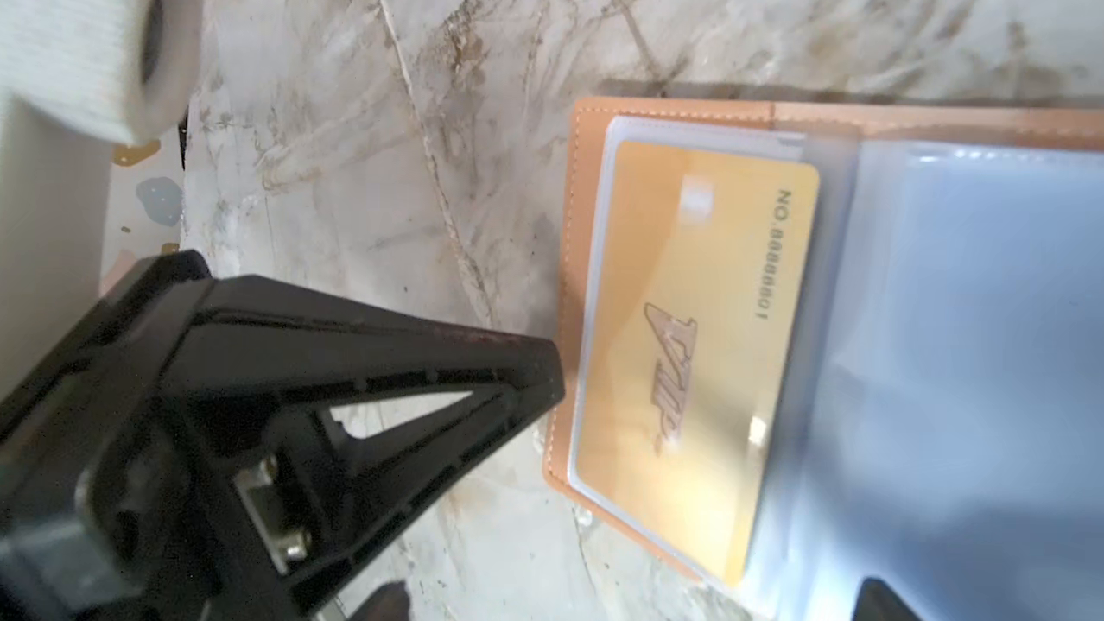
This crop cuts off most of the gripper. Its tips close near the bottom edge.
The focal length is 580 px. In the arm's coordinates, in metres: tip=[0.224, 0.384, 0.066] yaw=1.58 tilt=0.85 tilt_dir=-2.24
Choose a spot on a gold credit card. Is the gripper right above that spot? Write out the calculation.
Gold credit card: pixel (708, 216)
Spot straight below the gripper: (758, 540)
Error right in the picture ~ -0.009 m
Error up in the picture ~ 0.065 m
Picture right, in the arm's axes = (cos(yaw), sin(yaw)) = (cos(1.58), sin(1.58)) = (-0.009, 1.000)
Picture up, in the arm's axes = (-sin(yaw), cos(yaw)) = (-1.000, -0.009)
Move = error right * picture right + error up * picture up = -0.009 * (-0.009, 1.000) + 0.065 * (-1.000, -0.009) = (-0.065, -0.010) m
Goal = tip + move = (0.224, 0.384) + (-0.065, -0.010) = (0.159, 0.374) m
Distance to move = sqrt((-0.065)**2 + (-0.010)**2) = 0.066 m
Lined up (within 0.02 m)? 0.066 >= 0.02, so no
